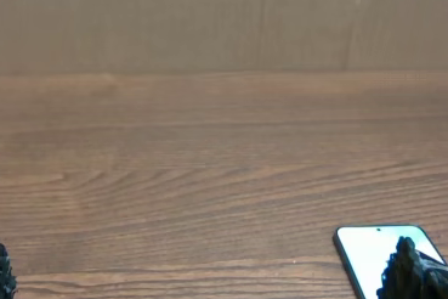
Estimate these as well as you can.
Estimate the straight-line distance from the gripper tips to the phone.
[A] 45.0 cm
[B] 25.9 cm
[C] 8.6 cm
[D] 15.0 cm
[B] 25.9 cm
